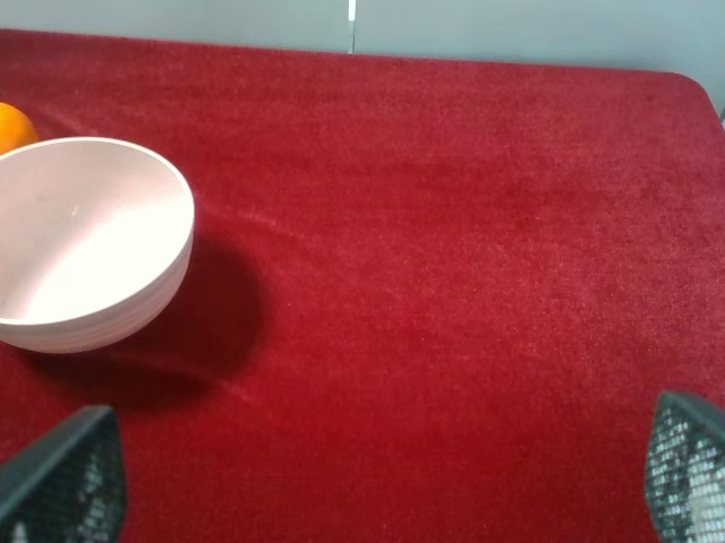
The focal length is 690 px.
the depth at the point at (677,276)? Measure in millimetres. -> 483
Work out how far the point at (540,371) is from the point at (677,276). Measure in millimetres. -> 135
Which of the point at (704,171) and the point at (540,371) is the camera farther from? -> point at (704,171)
